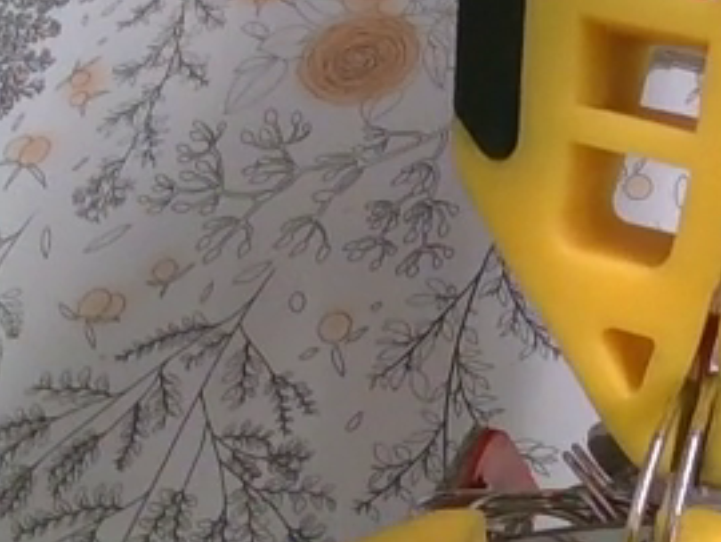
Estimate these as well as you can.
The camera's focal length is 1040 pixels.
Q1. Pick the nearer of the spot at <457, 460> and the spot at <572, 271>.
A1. The spot at <572, 271>.

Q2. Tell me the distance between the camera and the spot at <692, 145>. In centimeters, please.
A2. 8.4cm.

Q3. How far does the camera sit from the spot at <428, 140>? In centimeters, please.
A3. 30.7cm.

